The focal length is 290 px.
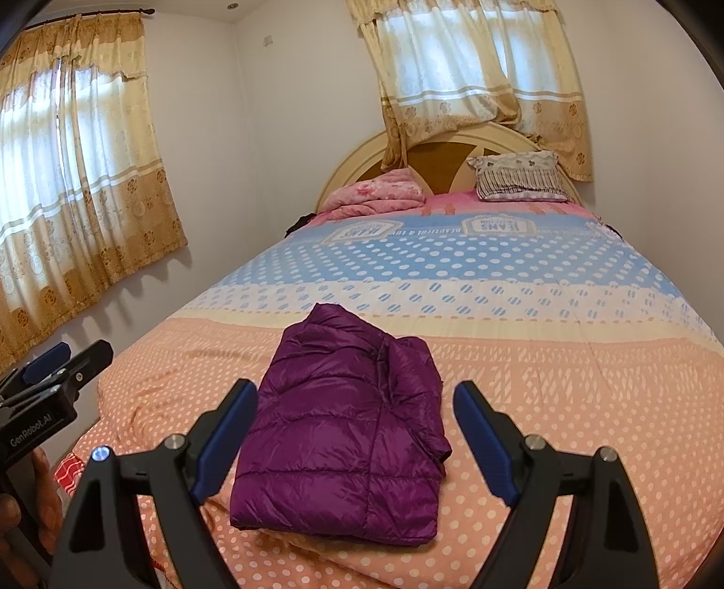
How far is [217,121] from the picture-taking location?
1.719m

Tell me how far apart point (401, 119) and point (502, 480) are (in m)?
1.976

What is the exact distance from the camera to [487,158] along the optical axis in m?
1.512

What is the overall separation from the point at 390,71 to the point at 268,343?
6.163 feet

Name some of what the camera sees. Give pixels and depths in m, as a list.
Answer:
- bedspread [502,277]: 0.638 m
- polka-dot bed [549,409]: 0.293 m
- folded purple puffer jacket [342,437]: 0.242 m

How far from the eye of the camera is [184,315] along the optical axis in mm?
787

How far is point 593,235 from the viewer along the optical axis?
783 millimetres

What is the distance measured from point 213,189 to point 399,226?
4.827 ft

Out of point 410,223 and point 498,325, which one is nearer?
point 498,325

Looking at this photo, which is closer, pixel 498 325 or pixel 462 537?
pixel 462 537

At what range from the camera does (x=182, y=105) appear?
139.5 cm

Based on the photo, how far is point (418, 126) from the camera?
5.249 feet

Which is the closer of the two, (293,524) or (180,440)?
(180,440)

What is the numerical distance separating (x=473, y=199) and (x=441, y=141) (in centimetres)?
48.2

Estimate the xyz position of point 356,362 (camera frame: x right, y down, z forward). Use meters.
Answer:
(-0.007, 0.080, 0.333)

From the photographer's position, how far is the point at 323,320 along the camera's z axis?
393mm

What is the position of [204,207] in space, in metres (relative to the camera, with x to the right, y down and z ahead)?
(-1.105, -0.632, 1.755)

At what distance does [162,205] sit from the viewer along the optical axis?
138.7 centimetres
